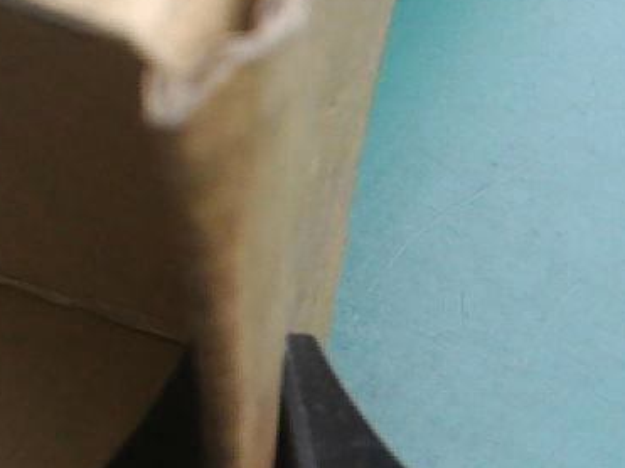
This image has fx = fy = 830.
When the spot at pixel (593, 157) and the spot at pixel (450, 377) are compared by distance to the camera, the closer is the spot at pixel (450, 377).
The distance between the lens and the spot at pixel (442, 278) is 27.5 cm.
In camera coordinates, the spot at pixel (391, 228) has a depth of 28.1 cm.
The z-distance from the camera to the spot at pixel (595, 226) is 28.8 cm.
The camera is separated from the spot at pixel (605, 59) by 32.1 cm.
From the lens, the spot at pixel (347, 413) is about 9.8 cm away.
